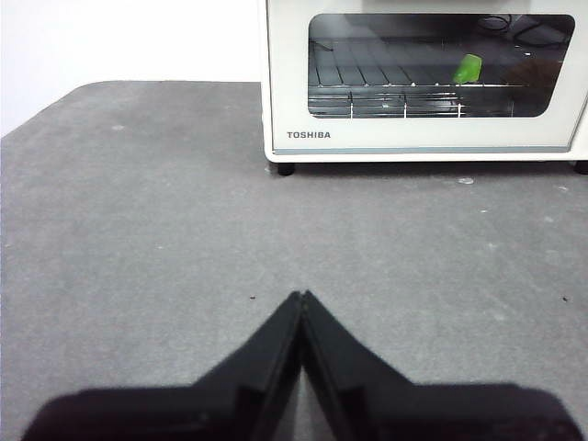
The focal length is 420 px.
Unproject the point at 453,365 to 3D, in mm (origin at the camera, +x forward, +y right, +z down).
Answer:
(248, 90, 85)

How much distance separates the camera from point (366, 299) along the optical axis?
29.2 cm

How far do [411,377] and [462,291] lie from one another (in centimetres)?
8.6

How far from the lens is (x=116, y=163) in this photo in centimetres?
46.2

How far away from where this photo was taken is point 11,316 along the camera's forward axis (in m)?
0.279

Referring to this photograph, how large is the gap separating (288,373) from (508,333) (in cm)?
22.1

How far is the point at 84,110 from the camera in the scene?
60.0cm

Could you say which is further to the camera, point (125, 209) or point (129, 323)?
point (125, 209)

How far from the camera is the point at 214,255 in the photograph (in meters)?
0.331

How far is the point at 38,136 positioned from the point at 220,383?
1.832 ft

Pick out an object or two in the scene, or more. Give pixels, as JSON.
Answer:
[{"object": "oven", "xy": [423, 79]}]

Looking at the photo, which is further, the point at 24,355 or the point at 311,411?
the point at 24,355

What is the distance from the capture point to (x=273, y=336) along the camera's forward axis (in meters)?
0.098

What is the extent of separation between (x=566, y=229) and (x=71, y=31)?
75.4 cm

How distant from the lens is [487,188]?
1.369 feet

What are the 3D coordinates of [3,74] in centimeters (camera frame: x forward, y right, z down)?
(72.0, -51.5, -25.3)

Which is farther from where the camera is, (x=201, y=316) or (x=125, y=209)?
(x=125, y=209)

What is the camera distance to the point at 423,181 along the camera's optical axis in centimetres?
43.0
